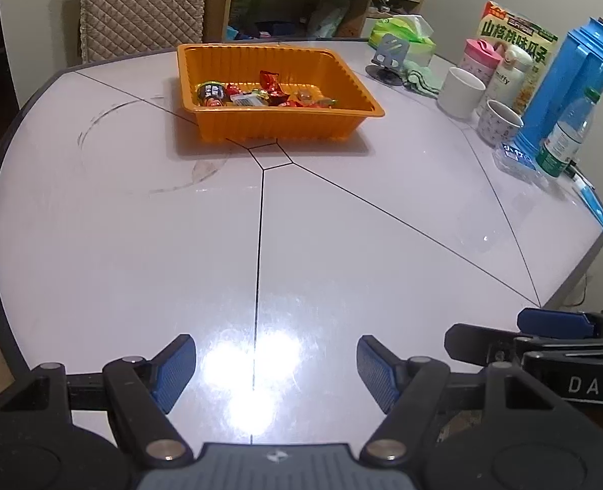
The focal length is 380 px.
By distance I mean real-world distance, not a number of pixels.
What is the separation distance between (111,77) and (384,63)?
52.8 centimetres

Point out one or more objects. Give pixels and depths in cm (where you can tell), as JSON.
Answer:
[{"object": "blue thermos", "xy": [574, 83], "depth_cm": 51.6}, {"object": "seed box", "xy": [518, 32], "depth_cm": 68.0}, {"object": "white cup", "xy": [463, 91], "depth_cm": 65.0}, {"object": "white round table", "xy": [135, 244], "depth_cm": 36.0}, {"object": "water bottle", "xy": [566, 133]}, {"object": "orange plastic tray", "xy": [337, 66], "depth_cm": 58.5}]

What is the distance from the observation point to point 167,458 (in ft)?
0.180

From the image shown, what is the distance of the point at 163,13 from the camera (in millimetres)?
1031

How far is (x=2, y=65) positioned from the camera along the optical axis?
1.759 metres

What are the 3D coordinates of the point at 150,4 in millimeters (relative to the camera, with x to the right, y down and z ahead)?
(-482, -797, 980)

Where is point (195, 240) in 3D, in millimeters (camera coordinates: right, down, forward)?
(-110, -4, 380)

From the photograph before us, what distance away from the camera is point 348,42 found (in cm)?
84.4

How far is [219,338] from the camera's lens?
323 millimetres

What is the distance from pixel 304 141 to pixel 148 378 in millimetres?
474

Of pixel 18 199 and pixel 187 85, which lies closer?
pixel 18 199

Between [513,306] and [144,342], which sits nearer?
[144,342]

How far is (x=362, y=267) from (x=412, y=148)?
0.919ft

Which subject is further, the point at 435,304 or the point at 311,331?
the point at 435,304

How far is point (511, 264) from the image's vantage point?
1.556 feet

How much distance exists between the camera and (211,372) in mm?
301

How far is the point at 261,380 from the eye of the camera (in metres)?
0.308

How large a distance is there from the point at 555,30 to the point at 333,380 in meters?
1.390
